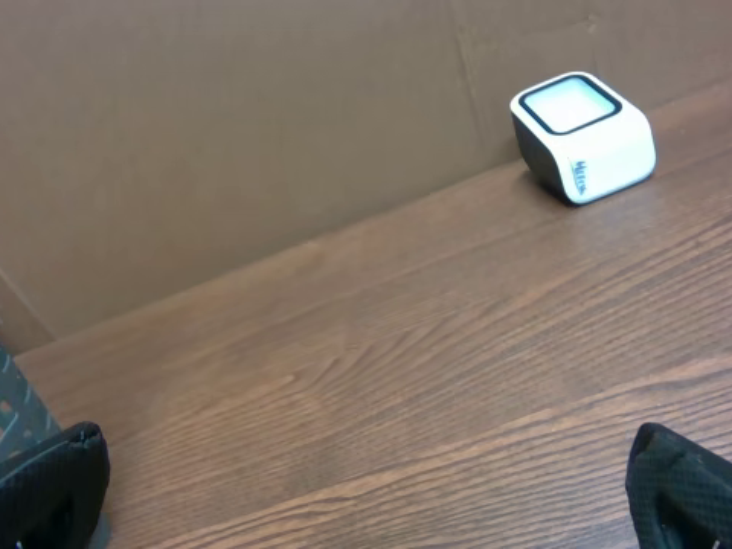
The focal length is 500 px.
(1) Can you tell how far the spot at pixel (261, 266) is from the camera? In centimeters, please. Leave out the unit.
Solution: 62.7
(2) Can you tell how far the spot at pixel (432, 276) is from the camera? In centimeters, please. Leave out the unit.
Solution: 46.0
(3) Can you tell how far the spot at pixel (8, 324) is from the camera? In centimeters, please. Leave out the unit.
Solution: 70.4
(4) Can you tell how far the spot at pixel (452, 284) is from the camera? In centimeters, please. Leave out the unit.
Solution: 43.9
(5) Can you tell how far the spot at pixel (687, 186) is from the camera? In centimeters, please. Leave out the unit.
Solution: 43.4
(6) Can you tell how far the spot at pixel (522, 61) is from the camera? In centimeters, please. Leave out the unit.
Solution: 56.6
